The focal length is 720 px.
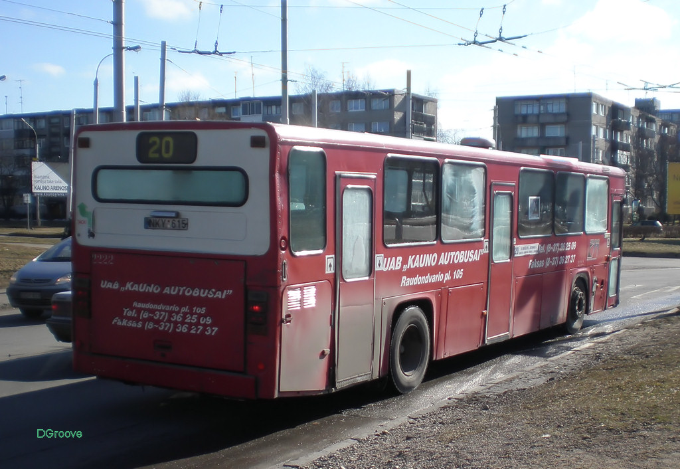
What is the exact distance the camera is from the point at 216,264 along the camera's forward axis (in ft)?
21.4

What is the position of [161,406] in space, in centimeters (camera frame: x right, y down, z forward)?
(-196, 188, 784)

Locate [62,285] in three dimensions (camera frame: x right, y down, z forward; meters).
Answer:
(-5.27, 0.98, 13.59)

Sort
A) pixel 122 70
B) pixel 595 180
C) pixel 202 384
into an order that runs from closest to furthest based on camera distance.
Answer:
1. pixel 202 384
2. pixel 595 180
3. pixel 122 70

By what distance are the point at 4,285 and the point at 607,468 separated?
57.1 ft

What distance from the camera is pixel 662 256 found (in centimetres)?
3800

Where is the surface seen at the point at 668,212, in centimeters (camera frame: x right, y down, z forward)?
(1098, -72, 2397)

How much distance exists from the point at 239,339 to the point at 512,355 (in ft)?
19.1

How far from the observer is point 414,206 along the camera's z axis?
8.30m

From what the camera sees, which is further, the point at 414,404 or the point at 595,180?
the point at 595,180

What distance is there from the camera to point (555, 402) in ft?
23.7

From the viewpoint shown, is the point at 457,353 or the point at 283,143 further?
the point at 457,353

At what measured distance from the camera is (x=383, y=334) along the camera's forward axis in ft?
25.5

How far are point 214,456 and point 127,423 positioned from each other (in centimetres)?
147

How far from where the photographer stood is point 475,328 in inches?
379

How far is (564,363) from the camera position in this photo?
10047mm

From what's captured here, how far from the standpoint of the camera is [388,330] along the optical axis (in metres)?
7.86

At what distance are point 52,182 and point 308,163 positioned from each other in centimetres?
3005

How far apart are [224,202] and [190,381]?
1691 mm

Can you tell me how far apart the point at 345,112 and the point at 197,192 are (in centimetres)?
7253

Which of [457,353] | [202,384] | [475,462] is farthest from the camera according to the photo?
[457,353]

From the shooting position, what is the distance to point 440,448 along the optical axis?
5.92m
